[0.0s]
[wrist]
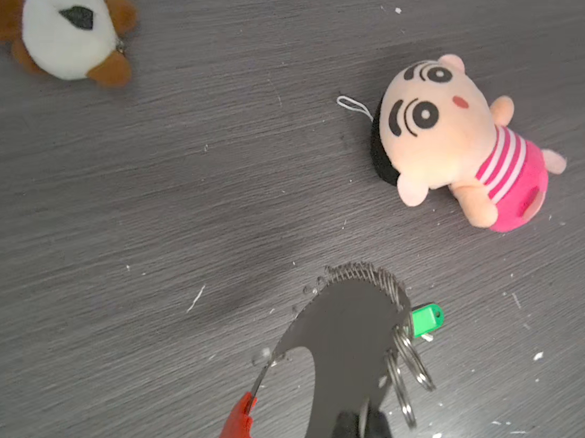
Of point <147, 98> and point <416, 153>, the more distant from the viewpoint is point <147, 98>.
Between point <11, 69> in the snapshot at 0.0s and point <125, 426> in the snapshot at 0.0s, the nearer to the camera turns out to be point <125, 426> in the snapshot at 0.0s.
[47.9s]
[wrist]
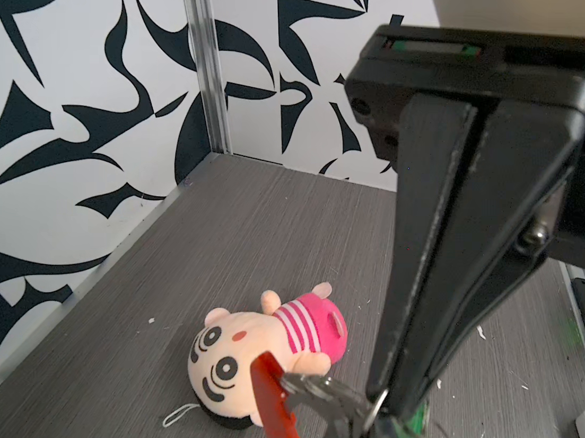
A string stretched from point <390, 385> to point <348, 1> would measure 66.9 cm.
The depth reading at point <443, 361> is 9.4 cm.
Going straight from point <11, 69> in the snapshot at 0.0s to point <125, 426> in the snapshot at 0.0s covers 28.1 cm.
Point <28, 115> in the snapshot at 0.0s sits 33.4 cm from the camera.
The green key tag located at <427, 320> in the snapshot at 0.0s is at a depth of 32.1 cm.
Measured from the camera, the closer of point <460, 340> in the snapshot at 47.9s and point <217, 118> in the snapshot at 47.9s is point <460, 340> in the snapshot at 47.9s.
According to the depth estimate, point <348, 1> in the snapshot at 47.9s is 62.2 cm from the camera.
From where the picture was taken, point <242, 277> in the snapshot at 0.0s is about 32.0 cm away.
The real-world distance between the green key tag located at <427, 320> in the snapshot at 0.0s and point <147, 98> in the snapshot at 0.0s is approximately 31.8 cm.
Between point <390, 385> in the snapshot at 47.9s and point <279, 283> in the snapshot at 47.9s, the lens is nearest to point <390, 385> in the snapshot at 47.9s.
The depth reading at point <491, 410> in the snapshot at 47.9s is 39.6 cm.
